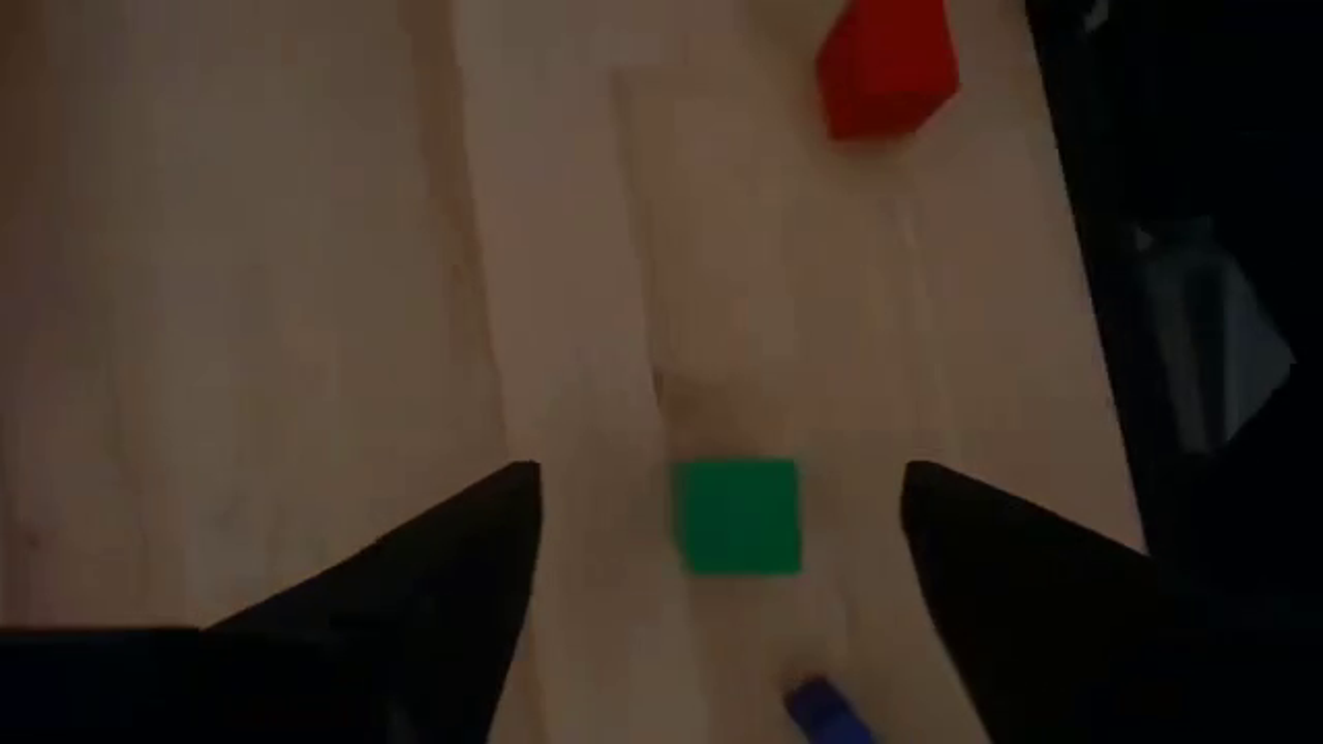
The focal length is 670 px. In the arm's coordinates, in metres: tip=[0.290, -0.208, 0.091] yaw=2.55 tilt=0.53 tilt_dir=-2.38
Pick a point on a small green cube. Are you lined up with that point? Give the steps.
Small green cube: at (739, 513)
Going straight down, the gripper lands at: (671, 494)
Gap right in the image: about 0.016 m
Gap up in the image: about -0.005 m
Image right, in the arm's axes = (cos(yaw), sin(yaw)) = (cos(2.55), sin(2.55)) = (-0.830, 0.558)
Image up, in the arm's axes = (-sin(yaw), cos(yaw)) = (-0.558, -0.830)
Move = gap right * image right + gap up * image up = 0.016 * (-0.830, 0.558) + (-0.005) * (-0.558, -0.830) = (-0.010, 0.013) m
New position = tip + move = (0.290, -0.208) + (-0.010, 0.013) = (0.280, -0.195) m
Length of the move = sqrt((-0.010)^2 + 0.013^2) = 0.016 m
Lined up (within 0.02 m)? 0.016 < 0.02, so yes
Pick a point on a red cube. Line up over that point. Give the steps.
Red cube: at (885, 67)
Going straight down, the gripper lands at: (671, 494)
Gap right in the image: about 0.060 m
Gap up in the image: about 0.121 m
Image right, in the arm's axes = (cos(yaw), sin(yaw)) = (cos(2.55), sin(2.55)) = (-0.830, 0.558)
Image up, in the arm's axes = (-sin(yaw), cos(yaw)) = (-0.558, -0.830)
Move = gap right * image right + gap up * image up = 0.060 * (-0.830, 0.558) + 0.121 * (-0.558, -0.830) = (-0.117, -0.067) m
New position = tip + move = (0.290, -0.208) + (-0.117, -0.067) = (0.173, -0.275) m
Length of the move = sqrt((-0.117)^2 + (-0.067)^2) = 0.135 m
Lined up before moving (within 0.02 m)? 0.135 >= 0.02, so no
